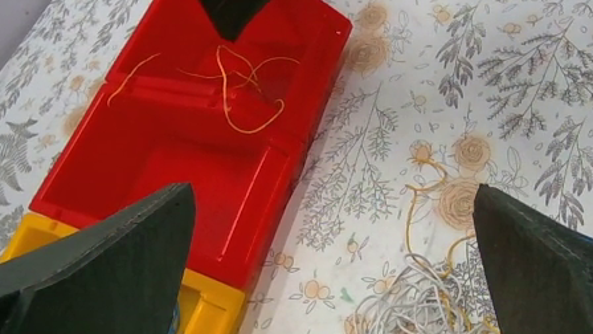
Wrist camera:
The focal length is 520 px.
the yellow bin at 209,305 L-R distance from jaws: 0.087 m left
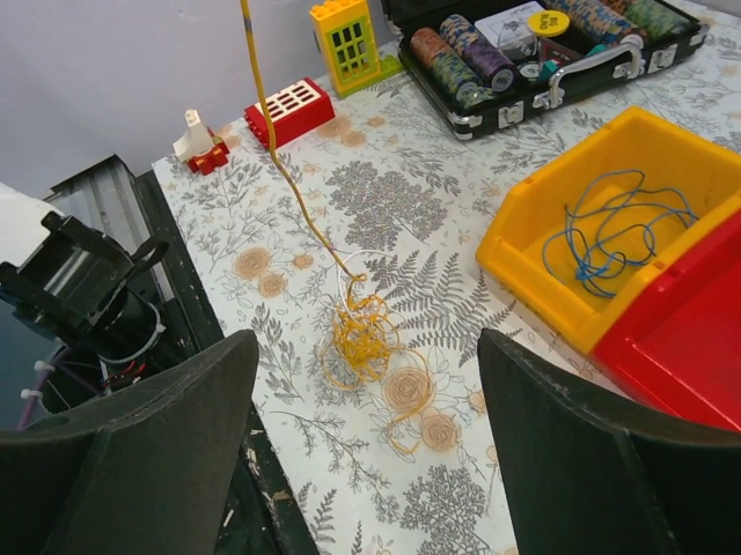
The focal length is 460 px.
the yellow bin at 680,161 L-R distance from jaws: 0.250 m right
